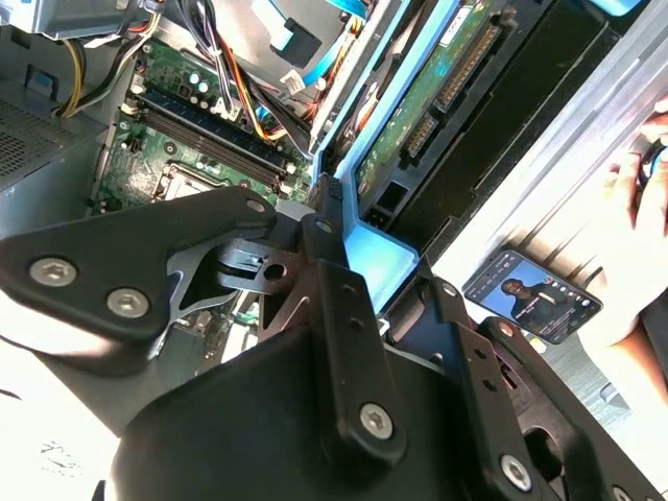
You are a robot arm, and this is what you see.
(1) Of the point at (414, 198) and the point at (321, 333), which one is farther from the camera?
Solution: point at (414, 198)
(2) Is the point at (327, 231) less than 18 centimeters away from where the picture was taken? (Y/N)
Solution: Y.
(3) Estimate the true distance between the point at (551, 288) and the point at (496, 450). Give it in centimetres.
Solution: 45.9
